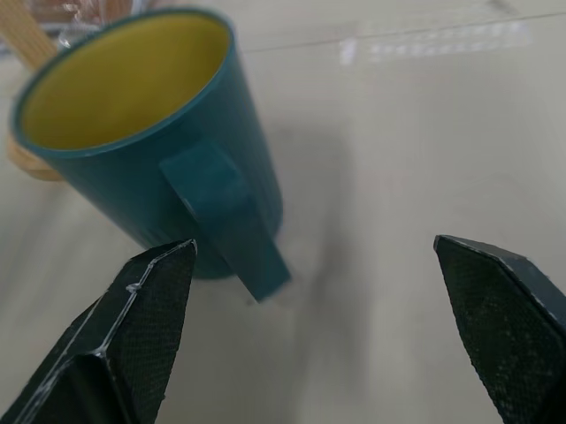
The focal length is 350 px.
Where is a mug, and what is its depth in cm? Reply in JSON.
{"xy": [142, 155], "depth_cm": 9.5}
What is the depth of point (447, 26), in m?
0.240
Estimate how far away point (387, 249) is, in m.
0.149
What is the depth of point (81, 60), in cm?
13.3
